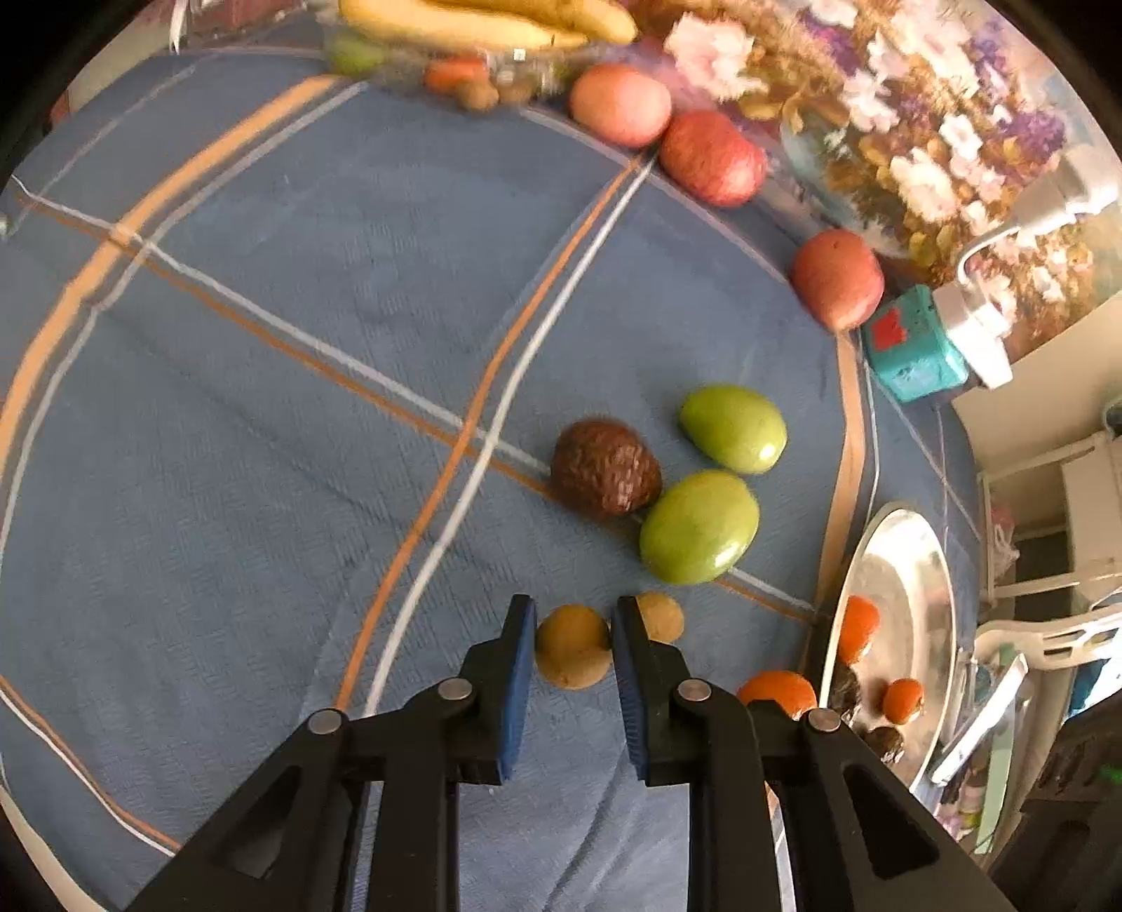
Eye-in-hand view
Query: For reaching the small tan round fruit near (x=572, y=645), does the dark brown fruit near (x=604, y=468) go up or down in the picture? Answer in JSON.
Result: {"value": "down"}
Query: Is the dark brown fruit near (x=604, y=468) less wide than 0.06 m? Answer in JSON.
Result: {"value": true}
